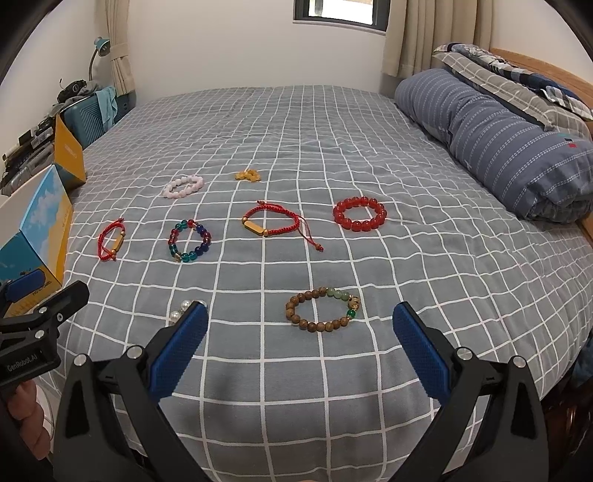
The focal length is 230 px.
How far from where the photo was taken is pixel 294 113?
2.529ft

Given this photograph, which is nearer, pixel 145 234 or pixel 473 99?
pixel 145 234

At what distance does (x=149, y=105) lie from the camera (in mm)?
885

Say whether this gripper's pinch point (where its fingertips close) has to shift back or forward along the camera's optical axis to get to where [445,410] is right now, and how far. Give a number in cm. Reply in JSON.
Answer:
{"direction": "back", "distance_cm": 8.9}

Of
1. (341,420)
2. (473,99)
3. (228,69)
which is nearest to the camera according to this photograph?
(341,420)

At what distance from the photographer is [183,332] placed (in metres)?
0.083

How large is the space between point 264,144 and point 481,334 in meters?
0.572

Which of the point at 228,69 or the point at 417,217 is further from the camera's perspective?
the point at 228,69

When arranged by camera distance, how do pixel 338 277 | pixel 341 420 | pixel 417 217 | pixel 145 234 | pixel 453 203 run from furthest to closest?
pixel 453 203 > pixel 417 217 > pixel 145 234 > pixel 338 277 > pixel 341 420

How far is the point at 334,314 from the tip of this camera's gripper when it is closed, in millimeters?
90

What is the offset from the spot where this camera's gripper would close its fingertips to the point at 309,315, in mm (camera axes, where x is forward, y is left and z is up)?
(77, -5, -32)

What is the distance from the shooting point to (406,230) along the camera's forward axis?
299 mm

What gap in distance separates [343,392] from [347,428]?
0.107 feet

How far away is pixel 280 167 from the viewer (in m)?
0.425

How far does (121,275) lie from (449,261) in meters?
0.428

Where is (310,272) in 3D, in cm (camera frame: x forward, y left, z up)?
(24.3, -0.8, -3.3)

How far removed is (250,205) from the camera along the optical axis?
1.037 ft

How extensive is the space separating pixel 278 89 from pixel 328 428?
1.210 metres

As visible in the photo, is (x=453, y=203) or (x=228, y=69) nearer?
(x=453, y=203)

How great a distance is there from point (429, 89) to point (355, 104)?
13.78 inches

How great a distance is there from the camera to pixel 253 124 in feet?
2.176

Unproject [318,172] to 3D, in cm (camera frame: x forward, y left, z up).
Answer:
(40.9, -3.0, 12.7)

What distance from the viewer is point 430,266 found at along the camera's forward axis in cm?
25.6

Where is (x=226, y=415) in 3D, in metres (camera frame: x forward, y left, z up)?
(0.132, 0.059, -0.134)

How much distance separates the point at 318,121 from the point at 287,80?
51.5cm

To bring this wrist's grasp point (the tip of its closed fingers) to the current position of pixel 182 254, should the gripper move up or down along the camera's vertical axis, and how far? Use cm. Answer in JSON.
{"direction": "up", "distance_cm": 2.1}

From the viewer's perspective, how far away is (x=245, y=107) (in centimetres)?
81.2
